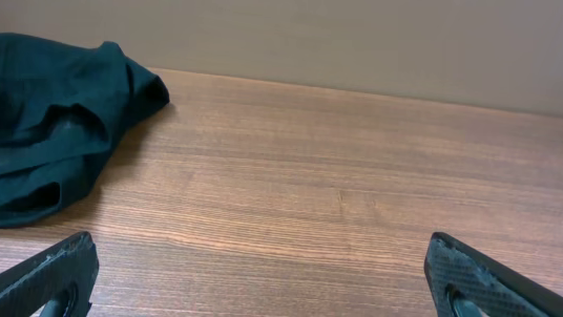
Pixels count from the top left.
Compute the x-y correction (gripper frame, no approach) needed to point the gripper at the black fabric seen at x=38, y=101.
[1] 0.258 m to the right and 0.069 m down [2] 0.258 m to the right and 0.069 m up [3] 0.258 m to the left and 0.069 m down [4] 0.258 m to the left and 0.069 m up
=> [3] 0.258 m to the left and 0.069 m down
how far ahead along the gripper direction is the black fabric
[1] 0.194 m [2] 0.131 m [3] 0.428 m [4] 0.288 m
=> [4] 0.288 m
